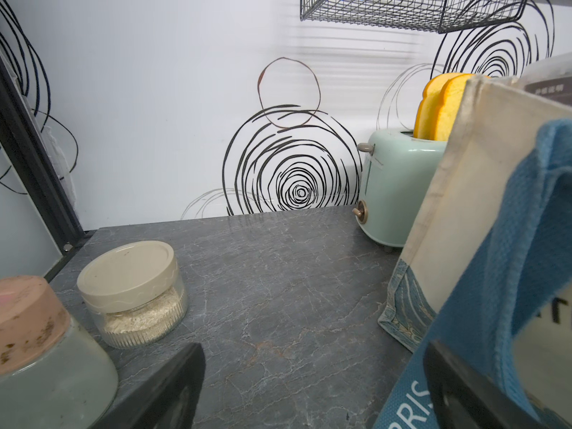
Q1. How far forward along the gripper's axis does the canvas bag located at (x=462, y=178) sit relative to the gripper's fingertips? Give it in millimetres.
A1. About 98 millimetres.

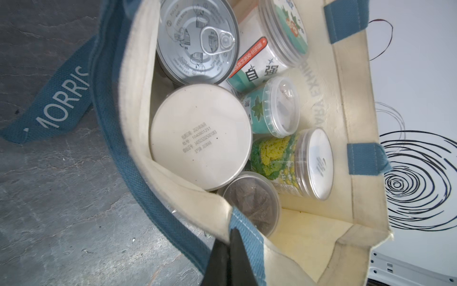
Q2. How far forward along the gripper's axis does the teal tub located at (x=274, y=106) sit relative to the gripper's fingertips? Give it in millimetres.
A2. About 117 millimetres.

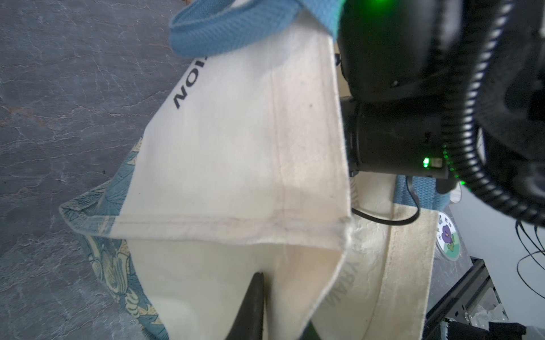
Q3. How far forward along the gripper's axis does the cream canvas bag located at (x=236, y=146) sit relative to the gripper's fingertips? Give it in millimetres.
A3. About 20 millimetres.

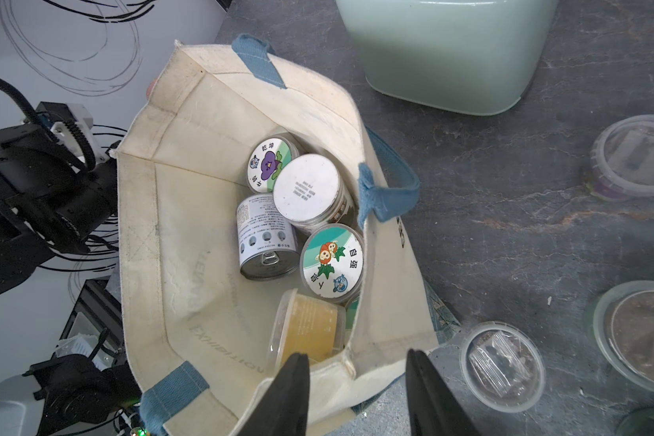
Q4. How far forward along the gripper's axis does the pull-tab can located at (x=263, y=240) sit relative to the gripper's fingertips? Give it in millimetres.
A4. About 200 millimetres.

